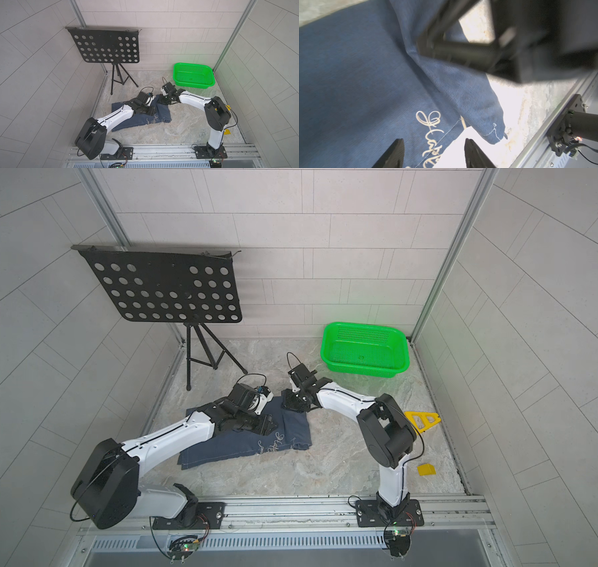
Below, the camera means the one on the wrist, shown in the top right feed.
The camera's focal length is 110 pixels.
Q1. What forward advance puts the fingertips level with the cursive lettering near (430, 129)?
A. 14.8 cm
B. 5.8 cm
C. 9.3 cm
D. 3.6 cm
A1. B

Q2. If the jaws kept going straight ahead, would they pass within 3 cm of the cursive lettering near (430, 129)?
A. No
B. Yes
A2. A

